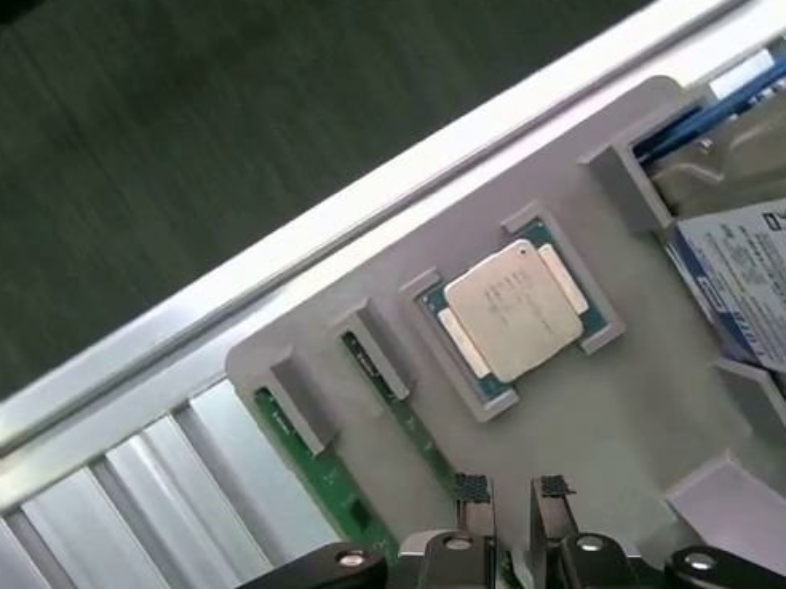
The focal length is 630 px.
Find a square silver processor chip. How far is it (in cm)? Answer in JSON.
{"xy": [510, 304], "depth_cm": 23.0}
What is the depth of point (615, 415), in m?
0.247
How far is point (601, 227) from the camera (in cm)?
24.4
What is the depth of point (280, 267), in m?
0.247
